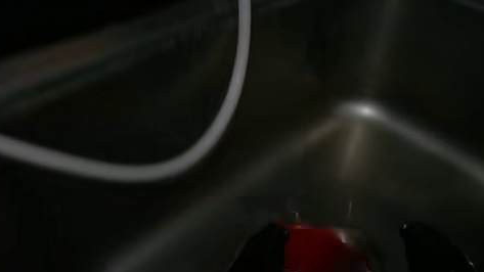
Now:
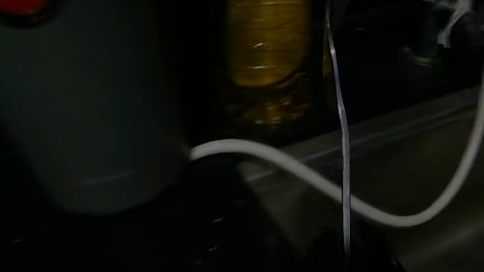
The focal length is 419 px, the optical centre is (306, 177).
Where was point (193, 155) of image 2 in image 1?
out of view
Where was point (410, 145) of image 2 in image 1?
[150, 70]
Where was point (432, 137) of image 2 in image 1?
[181, 56]
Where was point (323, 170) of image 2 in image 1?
out of view
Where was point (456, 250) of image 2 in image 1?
[253, 190]
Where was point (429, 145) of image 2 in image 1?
[180, 68]
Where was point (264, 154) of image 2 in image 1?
out of view
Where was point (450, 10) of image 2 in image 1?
out of view
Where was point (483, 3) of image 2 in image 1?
out of view
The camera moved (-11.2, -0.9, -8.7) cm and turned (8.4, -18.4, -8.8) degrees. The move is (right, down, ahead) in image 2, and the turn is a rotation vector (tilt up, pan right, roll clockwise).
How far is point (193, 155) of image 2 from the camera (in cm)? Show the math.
In image 1: out of view, so can't triangulate
Depth ~ 33.8 cm
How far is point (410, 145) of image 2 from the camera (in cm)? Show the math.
In image 1: (150, 70)
Lens distortion: small
With the camera's turn undone = (150, 70) rotated by (-8.4, 18.4, 8.8) degrees = (305, 127)
Parallax in x = 305 - 410 = -105 px
Pixels from centre = 305 - 306 = -1 px
Depth = (focal length * move right - pixels from centre * move ahead) / parallax = (419 * (-11.2) - (-1) * (-8.7)) / (-105) = (-4692.8 - 8.7) / (-105) = -4701.5 / (-105) = 44.8 cm
